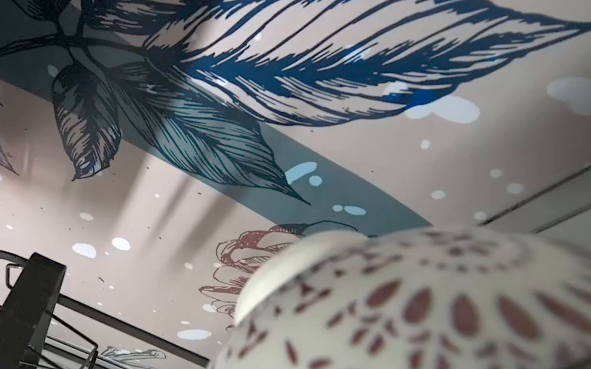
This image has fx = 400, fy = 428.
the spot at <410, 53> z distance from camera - 258 mm
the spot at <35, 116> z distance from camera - 305 mm
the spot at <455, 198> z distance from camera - 324 mm
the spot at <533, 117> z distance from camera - 278 mm
